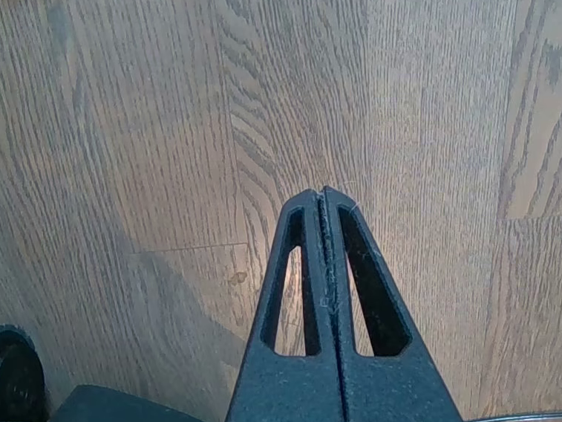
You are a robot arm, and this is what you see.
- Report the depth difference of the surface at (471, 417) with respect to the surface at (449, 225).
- 92 mm
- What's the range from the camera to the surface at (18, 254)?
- 498 mm
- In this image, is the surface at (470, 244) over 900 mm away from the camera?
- no
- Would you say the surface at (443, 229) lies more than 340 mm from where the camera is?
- yes
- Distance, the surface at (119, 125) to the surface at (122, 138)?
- 12 mm
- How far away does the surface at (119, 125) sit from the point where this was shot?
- 447 mm
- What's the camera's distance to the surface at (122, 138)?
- 452 mm
